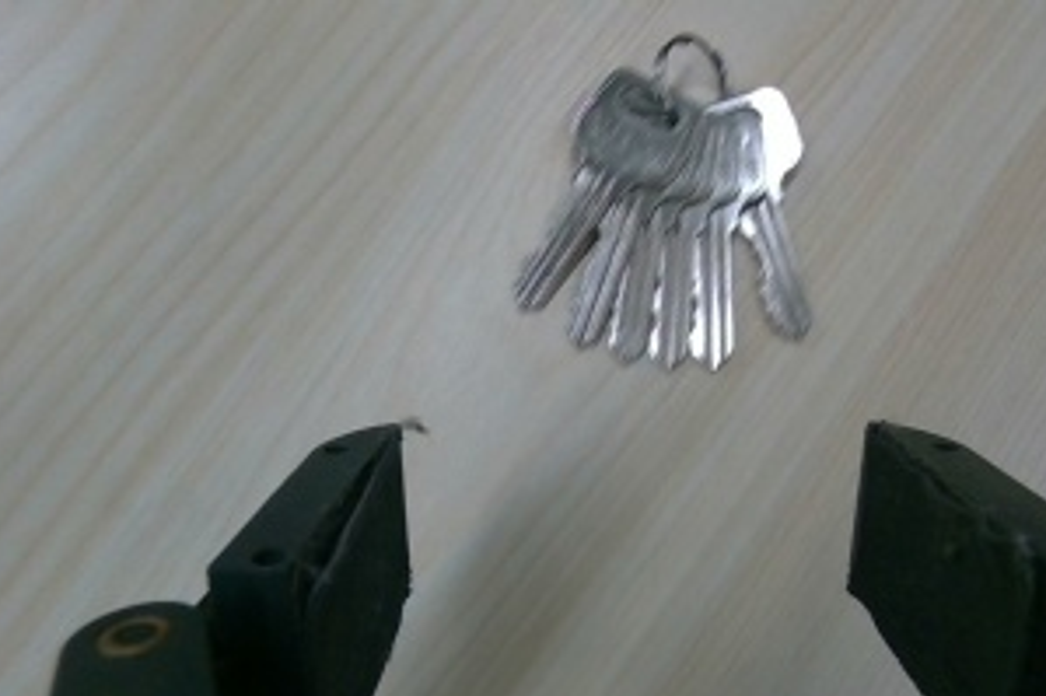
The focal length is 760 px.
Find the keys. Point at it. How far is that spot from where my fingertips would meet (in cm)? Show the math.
Where the fingertips would meet: pixel (638, 470), depth ≈ 11.4 cm
Keys: pixel (673, 211), depth ≈ 16.2 cm
Forward = object depth - fingertip depth = 16.2 - 11.4 = 4.8 cm
Right of the fingertips ≈ 1.2 cm
Down from the fingertips ≈ -5.2 cm
Straight-line distance = √(forward² + right² + down²) = √(4.8² + 1.2² + (-5.2)²) = 7.2 cm
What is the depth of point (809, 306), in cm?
15.8
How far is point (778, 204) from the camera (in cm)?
16.3
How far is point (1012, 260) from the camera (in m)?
0.16
